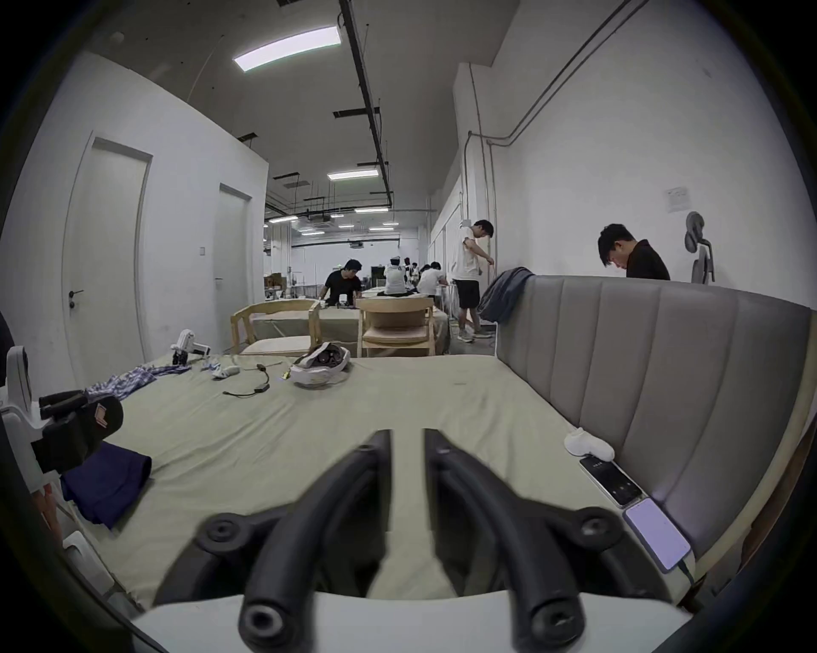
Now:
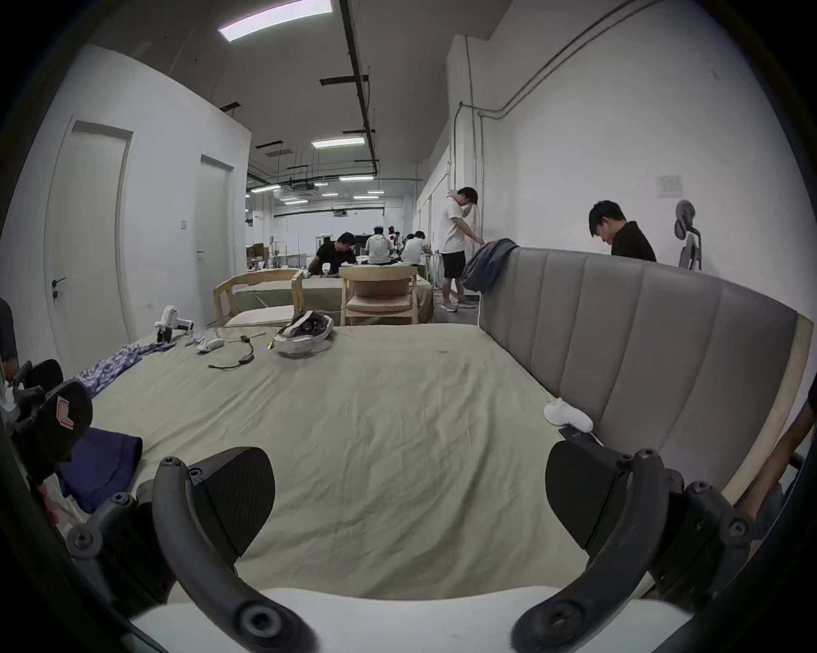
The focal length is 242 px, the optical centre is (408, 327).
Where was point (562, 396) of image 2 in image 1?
[582, 425]
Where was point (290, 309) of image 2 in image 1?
[307, 339]
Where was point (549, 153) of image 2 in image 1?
[558, 177]
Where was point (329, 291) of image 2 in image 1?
[346, 322]
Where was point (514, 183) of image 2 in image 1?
[525, 210]
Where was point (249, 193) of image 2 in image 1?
[267, 223]
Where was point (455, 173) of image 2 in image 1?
[468, 203]
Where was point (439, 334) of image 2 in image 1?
[457, 366]
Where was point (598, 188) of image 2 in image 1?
[608, 211]
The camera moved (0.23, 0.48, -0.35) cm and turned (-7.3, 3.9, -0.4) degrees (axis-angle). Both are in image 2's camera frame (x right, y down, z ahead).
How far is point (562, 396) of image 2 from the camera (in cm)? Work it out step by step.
Match in image 1: (582, 425)
Lens distortion: too large to triangulate
Depth by eye: about 52.4 cm
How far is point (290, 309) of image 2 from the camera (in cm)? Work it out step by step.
Match in image 1: (307, 339)
Lens distortion: too large to triangulate
Depth by eye: about 151.6 cm
